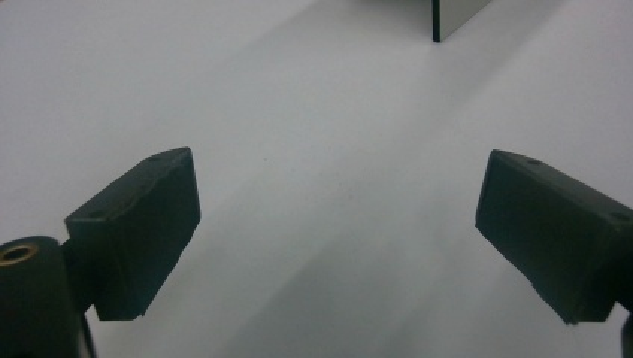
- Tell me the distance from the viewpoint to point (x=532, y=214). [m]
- approx. 0.075 metres
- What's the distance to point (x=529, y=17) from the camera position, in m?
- approx. 0.210 metres
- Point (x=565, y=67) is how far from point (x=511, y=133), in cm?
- approx. 6.4 centimetres
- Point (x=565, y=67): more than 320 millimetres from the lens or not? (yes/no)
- no
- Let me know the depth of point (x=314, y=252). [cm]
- approx. 13.2 centimetres
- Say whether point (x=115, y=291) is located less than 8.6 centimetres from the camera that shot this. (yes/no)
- yes
